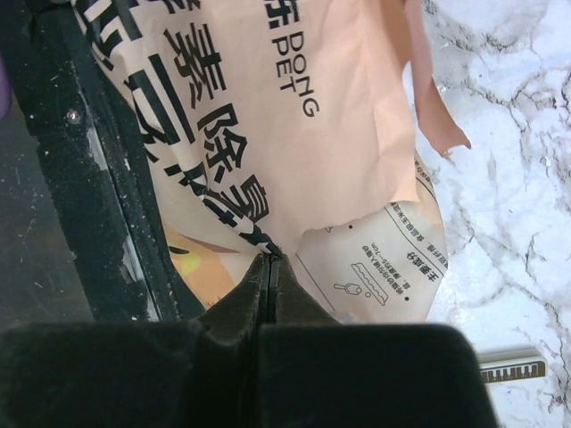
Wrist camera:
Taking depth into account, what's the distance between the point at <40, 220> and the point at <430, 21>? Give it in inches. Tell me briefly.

That's roughly 14 in.

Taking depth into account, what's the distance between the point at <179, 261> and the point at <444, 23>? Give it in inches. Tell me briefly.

That's roughly 9 in.

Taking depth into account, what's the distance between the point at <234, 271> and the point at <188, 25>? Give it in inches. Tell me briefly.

That's roughly 4 in.

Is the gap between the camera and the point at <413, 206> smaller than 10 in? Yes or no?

yes

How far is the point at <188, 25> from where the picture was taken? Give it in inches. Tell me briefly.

It's 4 in away.

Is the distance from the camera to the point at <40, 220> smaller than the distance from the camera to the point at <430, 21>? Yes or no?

no

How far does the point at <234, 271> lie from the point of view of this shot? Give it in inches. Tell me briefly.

Estimated at 6 in.

